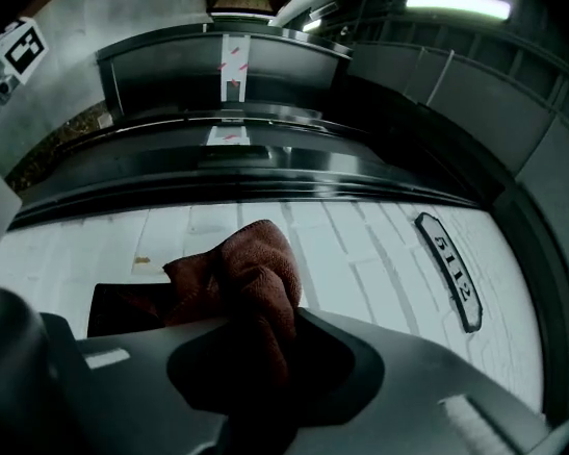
Q1. checking depth order, the point at (203, 147) or the point at (331, 283) nearer the camera?
A1. point at (331, 283)

Q2. Which of the point at (376, 194) and the point at (334, 175) is the camera farther from?
A2. point at (376, 194)

Q3. Is the point at (161, 236) set back farther from the camera than the point at (158, 106)?
A3. no

Q4. In this picture, how far from the camera is the point at (171, 236)? (Unit: millimeters) Digits only.
A4. 162

Q5. what is distance between the point at (331, 283) and the point at (203, 147)
(Unit: millimeters) Digits only.
A5. 264

